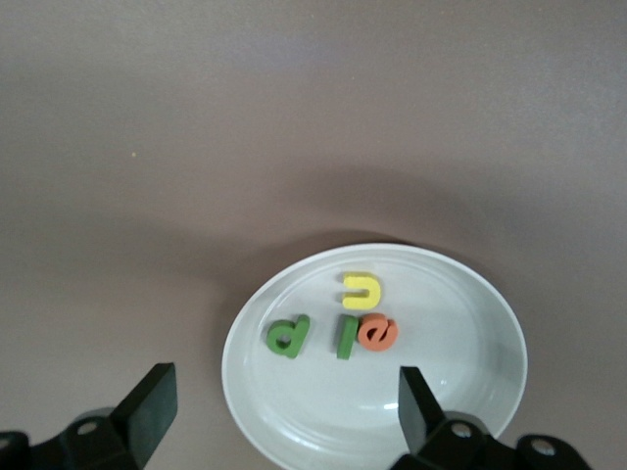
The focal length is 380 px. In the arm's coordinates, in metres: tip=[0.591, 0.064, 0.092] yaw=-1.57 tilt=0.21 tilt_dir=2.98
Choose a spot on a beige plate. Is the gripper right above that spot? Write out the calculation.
Beige plate: pixel (460, 382)
Going straight down, the gripper lands at: (302, 288)
Offset right in the picture ≈ 0.111 m
Offset up in the picture ≈ -0.075 m
Picture right, in the arm's axes = (cos(yaw), sin(yaw)) = (cos(-1.57), sin(-1.57)) = (0.001, -1.000)
Picture up, in the arm's axes = (-sin(yaw), cos(yaw)) = (1.000, 0.001)
Move = offset right × picture right + offset up × picture up = 0.111 × (0.001, -1.000) + (-0.075) × (1.000, 0.001) = (-0.075, -0.111) m
Goal = tip + move = (0.591, 0.064) + (-0.075, -0.111) = (0.516, -0.047) m
Length of the move = √((-0.075)² + (-0.111)²) = 0.134 m
Lined up (within 0.02 m)? 0.134 ≥ 0.02, so no
